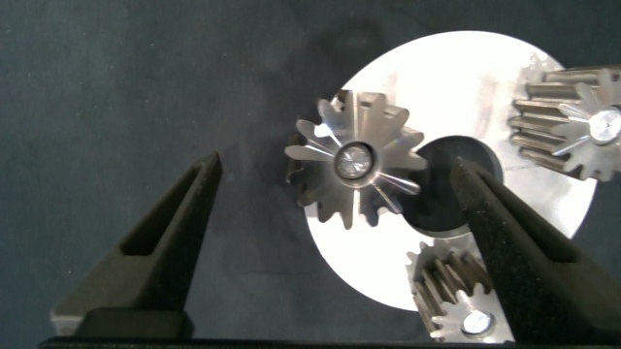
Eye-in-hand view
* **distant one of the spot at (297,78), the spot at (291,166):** The spot at (297,78).
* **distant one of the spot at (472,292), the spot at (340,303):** The spot at (340,303).
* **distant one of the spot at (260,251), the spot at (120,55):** The spot at (260,251).
